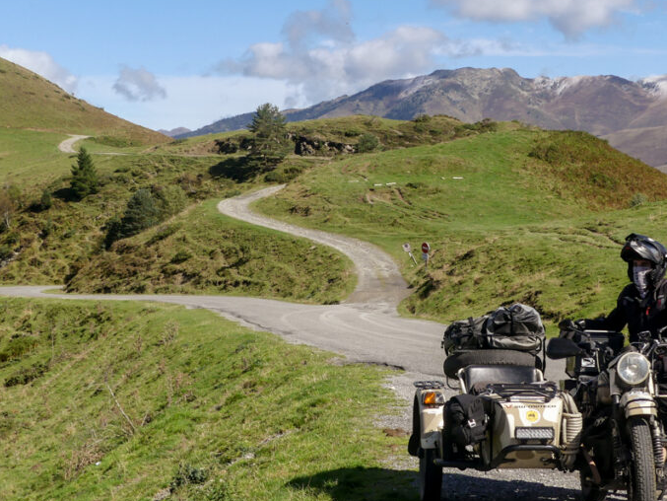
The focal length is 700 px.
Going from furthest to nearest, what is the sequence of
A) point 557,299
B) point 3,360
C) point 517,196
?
point 517,196 → point 3,360 → point 557,299

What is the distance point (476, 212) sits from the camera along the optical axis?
223ft

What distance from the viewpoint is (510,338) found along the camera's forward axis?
8.88 metres

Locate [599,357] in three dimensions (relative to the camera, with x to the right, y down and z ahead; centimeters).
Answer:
(292, 117, 760)

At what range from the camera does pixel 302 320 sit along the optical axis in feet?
115

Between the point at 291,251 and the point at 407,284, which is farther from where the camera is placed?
the point at 291,251

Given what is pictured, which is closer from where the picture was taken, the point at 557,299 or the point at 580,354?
the point at 580,354

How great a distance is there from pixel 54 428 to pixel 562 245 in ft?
94.2

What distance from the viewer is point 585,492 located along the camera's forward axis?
791 cm

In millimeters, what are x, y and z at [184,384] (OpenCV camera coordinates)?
(-5178, 4645, 25041)

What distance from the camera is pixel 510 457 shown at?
721 cm

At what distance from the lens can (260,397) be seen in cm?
1917

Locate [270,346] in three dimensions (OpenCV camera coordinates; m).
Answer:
(-2.28, 3.48, 25.85)

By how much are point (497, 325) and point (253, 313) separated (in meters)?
31.4

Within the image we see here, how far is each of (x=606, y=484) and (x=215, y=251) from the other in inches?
2320

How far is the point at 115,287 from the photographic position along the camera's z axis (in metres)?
63.6

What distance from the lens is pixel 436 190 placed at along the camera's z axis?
74.0 m

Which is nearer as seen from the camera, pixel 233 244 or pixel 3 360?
pixel 3 360

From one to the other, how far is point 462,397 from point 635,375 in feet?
6.29

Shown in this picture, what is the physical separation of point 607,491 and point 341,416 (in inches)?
294

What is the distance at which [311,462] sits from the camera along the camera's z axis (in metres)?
11.6

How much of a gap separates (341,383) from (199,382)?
8058mm

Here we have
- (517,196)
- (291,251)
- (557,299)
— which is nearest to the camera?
(557,299)
